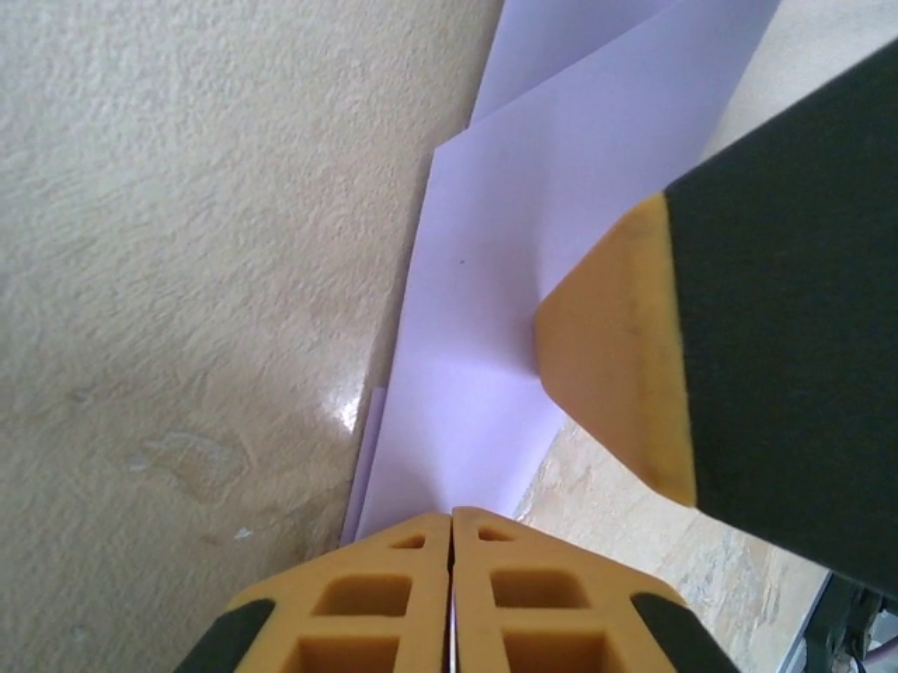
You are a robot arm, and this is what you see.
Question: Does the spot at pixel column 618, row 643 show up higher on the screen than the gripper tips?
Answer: no

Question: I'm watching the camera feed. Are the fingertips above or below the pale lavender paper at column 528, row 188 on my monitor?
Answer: below

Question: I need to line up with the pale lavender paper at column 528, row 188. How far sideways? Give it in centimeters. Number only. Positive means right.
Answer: +1.4

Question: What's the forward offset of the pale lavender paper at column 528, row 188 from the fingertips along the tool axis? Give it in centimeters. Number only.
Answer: 3.2

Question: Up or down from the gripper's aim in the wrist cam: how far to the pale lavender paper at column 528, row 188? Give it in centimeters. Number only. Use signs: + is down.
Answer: -5.2

